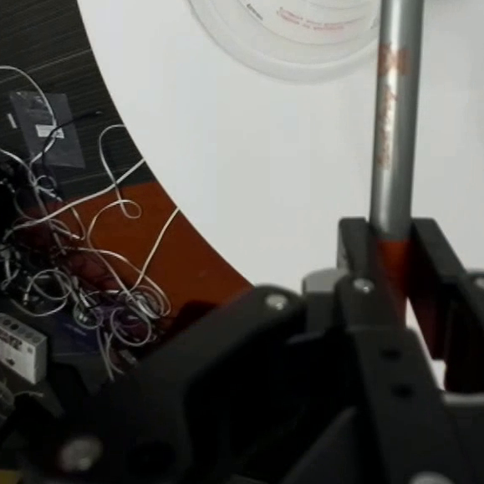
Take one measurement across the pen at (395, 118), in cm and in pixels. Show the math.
True span ≈ 1.1 cm
Endpoints: (375, 117), (416, 120)
Span in the image = √((416 − 375)² + (120 − 117)²) = 41 px
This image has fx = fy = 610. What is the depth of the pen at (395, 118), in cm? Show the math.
Depth = focal length × true span / span in the image = 610 × 1.1 / 41 = 16.4 cm
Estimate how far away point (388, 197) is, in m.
0.162
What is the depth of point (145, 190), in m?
1.549
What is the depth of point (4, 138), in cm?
166.2
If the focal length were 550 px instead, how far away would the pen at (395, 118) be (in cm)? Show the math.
Depth = focal length × true span / span in the image = 550 × 1.1 / 41 = 14.8 cm
